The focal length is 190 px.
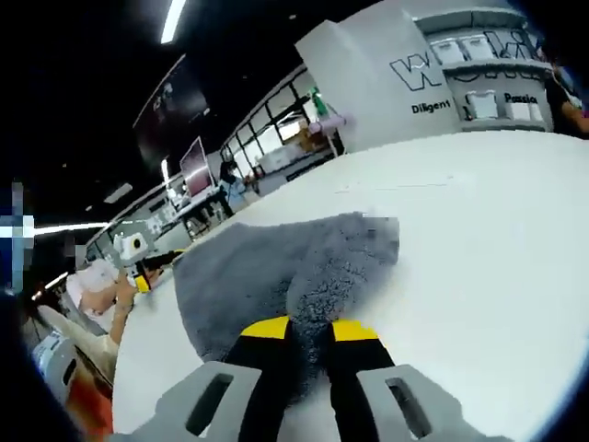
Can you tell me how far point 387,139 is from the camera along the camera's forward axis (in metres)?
2.237

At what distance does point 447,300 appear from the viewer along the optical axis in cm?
9.7

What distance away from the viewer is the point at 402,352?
85mm

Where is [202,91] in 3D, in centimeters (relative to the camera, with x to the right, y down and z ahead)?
(-39.3, -52.9, 52.9)

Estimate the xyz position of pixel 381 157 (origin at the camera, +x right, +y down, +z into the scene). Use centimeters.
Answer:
(25.8, -24.4, 59.7)

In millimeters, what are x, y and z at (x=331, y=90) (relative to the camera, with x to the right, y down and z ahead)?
(369, -1954, 2218)

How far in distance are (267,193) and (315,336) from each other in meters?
2.583

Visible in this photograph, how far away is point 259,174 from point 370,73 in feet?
6.785

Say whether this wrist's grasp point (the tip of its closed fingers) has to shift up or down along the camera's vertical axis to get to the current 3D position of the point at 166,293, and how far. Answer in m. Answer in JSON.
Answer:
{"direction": "down", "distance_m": 0.077}

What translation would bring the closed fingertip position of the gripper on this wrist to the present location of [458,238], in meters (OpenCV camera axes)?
(0.127, -0.047, 0.009)

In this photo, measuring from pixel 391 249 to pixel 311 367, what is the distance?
0.116 m

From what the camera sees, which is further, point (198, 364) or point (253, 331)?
point (198, 364)

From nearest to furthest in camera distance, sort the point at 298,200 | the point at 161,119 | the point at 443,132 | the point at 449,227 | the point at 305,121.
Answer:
the point at 449,227 < the point at 298,200 < the point at 161,119 < the point at 443,132 < the point at 305,121

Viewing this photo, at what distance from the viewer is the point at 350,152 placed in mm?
2644

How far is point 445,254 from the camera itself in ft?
0.431

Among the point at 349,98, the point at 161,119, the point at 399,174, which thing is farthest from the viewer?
the point at 349,98

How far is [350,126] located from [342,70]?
0.855 m

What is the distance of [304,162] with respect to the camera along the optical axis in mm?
2345

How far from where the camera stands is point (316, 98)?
2.079 metres

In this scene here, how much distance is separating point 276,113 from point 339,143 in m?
2.301

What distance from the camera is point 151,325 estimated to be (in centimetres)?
21.9

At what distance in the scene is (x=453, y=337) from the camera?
7.4 centimetres

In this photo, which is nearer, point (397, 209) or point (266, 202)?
point (397, 209)

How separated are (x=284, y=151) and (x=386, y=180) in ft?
7.082

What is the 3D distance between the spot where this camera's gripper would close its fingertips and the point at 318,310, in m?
0.020

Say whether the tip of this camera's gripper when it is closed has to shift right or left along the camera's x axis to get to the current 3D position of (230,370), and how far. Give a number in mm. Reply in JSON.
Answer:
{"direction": "left", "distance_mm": 39}

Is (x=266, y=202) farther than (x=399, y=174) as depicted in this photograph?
Yes
